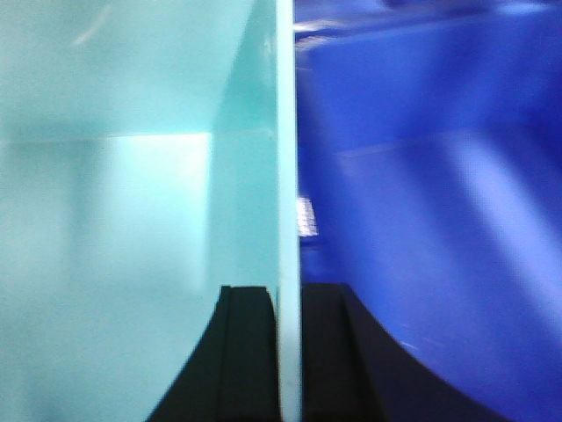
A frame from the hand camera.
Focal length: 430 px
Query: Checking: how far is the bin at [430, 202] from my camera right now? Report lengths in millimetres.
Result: 495 millimetres
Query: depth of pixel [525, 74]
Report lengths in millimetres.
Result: 491 millimetres
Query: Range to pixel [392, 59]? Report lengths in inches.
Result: 17.3 inches
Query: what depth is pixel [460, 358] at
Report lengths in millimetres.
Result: 385 millimetres
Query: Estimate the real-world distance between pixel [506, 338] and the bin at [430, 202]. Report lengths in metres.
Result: 0.161 metres
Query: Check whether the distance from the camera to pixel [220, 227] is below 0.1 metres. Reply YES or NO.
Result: NO
